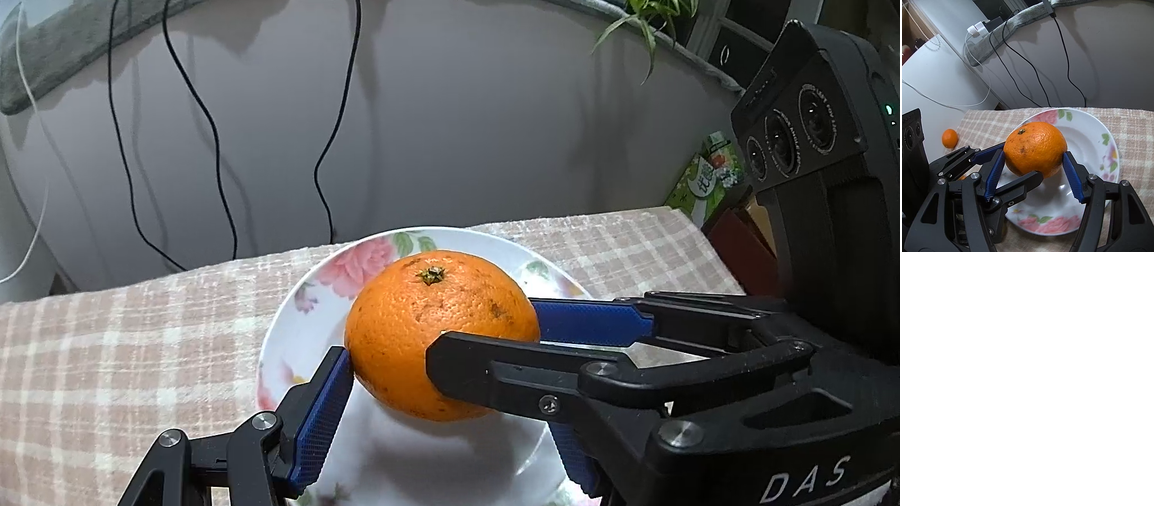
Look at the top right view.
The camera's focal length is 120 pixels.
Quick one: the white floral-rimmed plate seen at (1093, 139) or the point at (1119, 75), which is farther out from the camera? Farther: the point at (1119, 75)
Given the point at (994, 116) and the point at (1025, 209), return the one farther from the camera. Looks like the point at (994, 116).
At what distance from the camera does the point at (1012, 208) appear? Roughly 133 millimeters.
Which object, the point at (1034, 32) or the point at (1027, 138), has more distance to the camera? The point at (1034, 32) is deeper.
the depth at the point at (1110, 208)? I'd estimate 91 millimeters.
